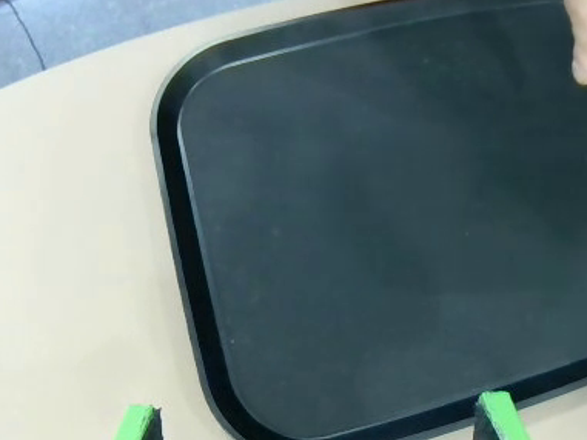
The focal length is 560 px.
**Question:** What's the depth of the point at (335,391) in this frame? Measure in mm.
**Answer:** 289 mm

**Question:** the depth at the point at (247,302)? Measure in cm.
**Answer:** 30.7 cm

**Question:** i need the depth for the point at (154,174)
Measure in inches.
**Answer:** 13.4 in

